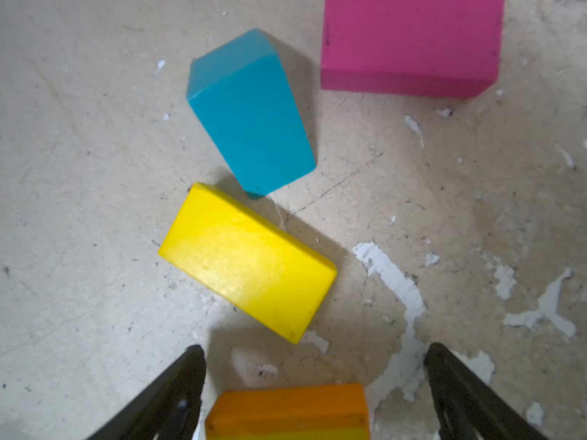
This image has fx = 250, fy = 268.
Is distance camera to the spot at (44, 425) smaller than 5.3 cm?
no
What is the direct line distance between the magenta block at (412, 46) and the spot at (549, 173)?
7.1 cm
How far away does the magenta block at (412, 46) sit from the point where this was shot?
8.1 cm
Please determine how far apart the spot at (568, 23) and the spot at (448, 134) are.
6.1 cm
Next, the distance between the spot at (181, 243) and the spot at (268, 193).
3.5 cm
